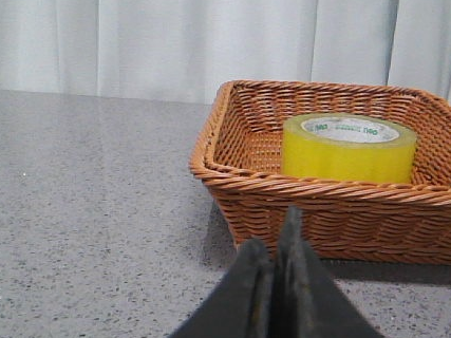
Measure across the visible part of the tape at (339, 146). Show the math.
Actual size ≈ 10.4 cm
Opposite edges: (283, 143), (414, 151)
Apparent size = √((414 − 283)² + (151 − 143)²) = 131 px
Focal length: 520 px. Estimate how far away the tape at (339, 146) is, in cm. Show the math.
Distance = focal length × actual size ÷ apparent size = 520 × 10.4 ÷ 131 = 41.3 cm
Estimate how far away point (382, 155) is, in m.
0.39
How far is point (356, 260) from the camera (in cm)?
35.2
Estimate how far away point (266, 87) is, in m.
0.60
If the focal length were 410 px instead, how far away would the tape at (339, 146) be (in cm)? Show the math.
Distance = focal length × actual size ÷ apparent size = 410 × 10.4 ÷ 131 = 32.5 cm
